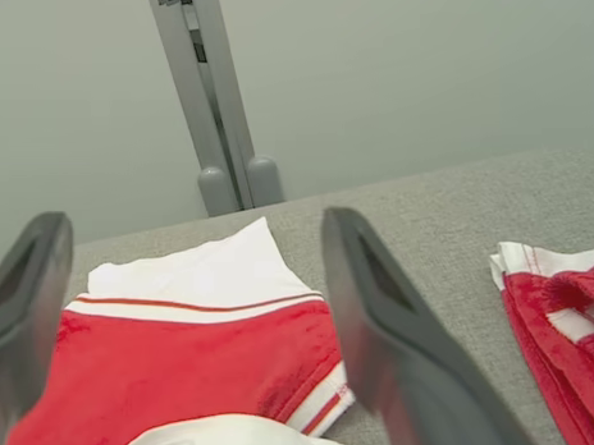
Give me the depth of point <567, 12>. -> About 0.779 meters
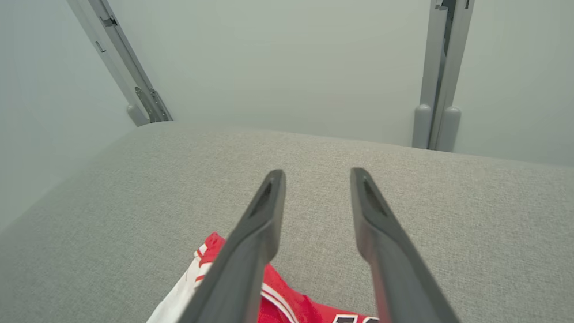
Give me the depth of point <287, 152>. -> About 0.461 meters
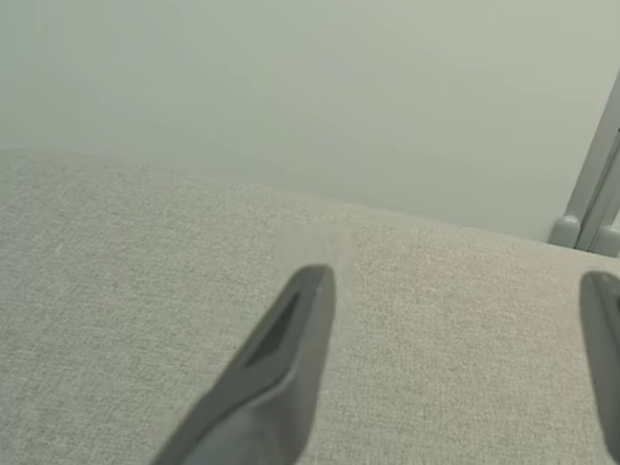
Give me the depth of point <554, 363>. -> About 0.339 meters
